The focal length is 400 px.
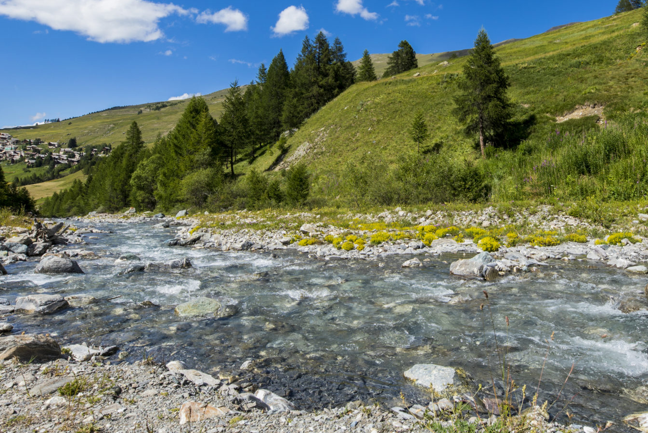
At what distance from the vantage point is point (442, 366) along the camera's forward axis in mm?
5738

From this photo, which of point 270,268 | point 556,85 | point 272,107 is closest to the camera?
point 270,268

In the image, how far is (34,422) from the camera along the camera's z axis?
4.77 meters

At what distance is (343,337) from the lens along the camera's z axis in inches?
291

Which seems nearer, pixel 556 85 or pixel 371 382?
pixel 371 382

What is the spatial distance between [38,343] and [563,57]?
52190 mm

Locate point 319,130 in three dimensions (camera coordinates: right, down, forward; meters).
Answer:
(0.13, -11.21, 49.96)

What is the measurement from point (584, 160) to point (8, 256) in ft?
76.4

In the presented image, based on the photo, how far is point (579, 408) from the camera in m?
4.49

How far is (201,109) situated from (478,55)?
41.6 m

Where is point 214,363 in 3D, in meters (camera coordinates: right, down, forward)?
(-1.41, 1.98, 6.69)

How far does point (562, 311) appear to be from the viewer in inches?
285

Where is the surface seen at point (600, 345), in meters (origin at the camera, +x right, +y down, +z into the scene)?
(4.26, 1.92, 5.87)

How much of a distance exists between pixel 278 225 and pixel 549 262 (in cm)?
1329

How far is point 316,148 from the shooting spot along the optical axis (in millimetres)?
47101

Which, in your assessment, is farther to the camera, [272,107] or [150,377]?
[272,107]

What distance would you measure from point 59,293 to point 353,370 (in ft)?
26.4

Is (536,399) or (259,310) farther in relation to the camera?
(259,310)

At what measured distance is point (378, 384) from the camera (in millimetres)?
5598

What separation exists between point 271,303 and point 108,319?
297 cm

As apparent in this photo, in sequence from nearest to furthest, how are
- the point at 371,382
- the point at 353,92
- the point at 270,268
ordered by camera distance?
the point at 371,382, the point at 270,268, the point at 353,92

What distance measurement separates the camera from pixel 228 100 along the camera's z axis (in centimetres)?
5874

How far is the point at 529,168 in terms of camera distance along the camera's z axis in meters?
21.3
